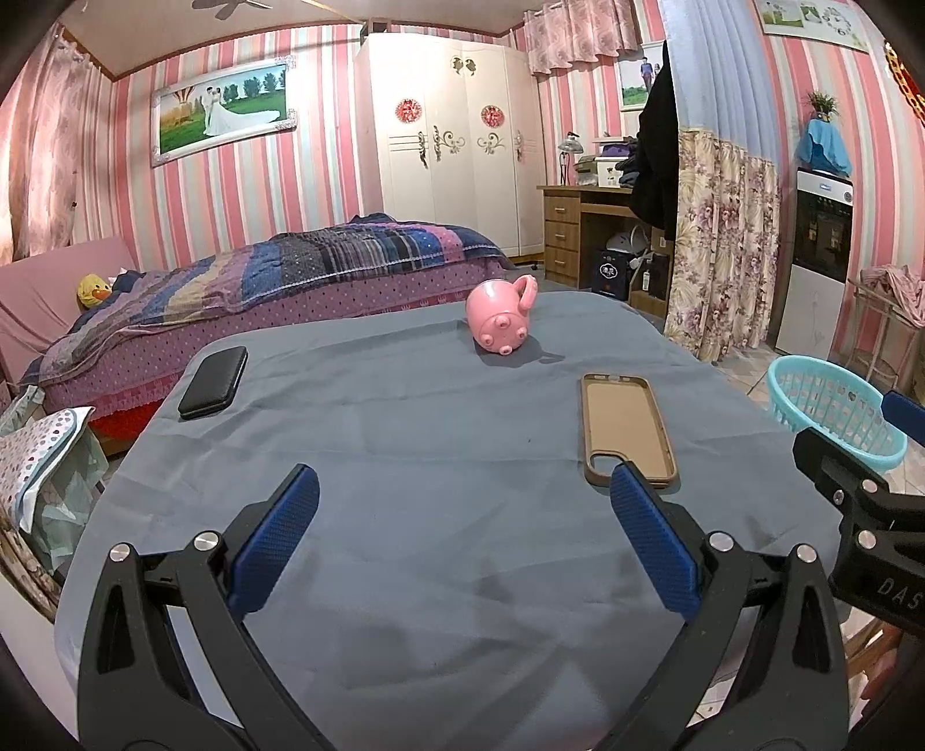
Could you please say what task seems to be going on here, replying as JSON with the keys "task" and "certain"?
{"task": "possibly picking up or moving items on a cloth-covered surface, though no action has clearly begun", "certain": false}
How far should the jaws open to grab the pink piggy bank at pixel (x=500, y=315)?
7.9 centimeters
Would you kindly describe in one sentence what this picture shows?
The picture shows a bedroom with striped wallpaper, a bed and a pale wardrobe, seen over a grey cloth-covered table with a pink mug-like object, a brown phone case and a black rectangular item, with black and blue gripper jaws in the foreground.
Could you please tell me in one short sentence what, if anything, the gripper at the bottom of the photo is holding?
The gripper's jaws are open and it isn't holding anything.
